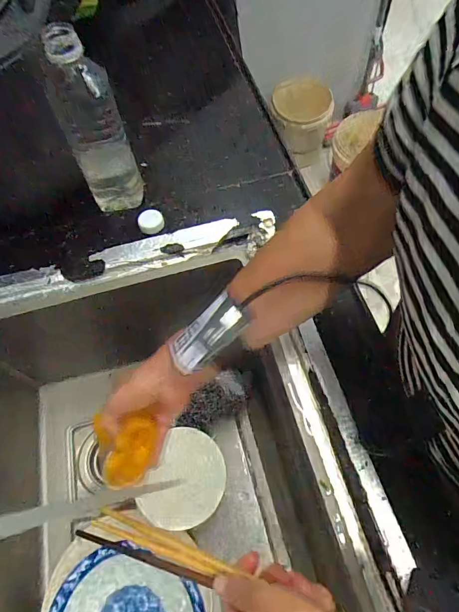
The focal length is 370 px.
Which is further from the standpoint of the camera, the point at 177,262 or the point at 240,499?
the point at 240,499

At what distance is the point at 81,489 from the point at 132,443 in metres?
0.234

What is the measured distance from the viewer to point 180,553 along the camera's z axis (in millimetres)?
320

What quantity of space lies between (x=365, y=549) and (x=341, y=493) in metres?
0.045

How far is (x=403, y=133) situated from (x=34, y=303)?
16.52 inches

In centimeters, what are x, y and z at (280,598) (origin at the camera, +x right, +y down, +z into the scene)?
(3.3, 19.3, 24.7)

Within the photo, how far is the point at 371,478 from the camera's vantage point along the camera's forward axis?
327 millimetres

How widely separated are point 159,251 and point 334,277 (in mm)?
236

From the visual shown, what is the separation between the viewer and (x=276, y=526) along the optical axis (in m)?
0.486

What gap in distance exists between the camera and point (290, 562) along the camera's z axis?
0.456 m

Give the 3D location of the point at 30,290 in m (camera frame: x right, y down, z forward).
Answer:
(-0.240, -0.018, 0.452)

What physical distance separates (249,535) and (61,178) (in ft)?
1.648

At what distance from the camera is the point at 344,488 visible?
0.334 m

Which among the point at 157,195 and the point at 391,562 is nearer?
the point at 391,562

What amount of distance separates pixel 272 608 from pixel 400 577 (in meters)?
0.118

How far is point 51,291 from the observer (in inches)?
17.78

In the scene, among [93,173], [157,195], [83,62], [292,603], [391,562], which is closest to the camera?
[292,603]

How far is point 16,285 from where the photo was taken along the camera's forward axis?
453 mm

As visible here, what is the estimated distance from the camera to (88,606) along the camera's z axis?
1.342ft

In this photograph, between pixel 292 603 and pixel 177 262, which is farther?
pixel 177 262

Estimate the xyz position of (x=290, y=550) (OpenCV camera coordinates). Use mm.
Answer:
(76, 303, 465)

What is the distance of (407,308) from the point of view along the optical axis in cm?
22.8

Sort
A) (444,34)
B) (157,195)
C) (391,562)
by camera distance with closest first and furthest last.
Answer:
(444,34), (391,562), (157,195)
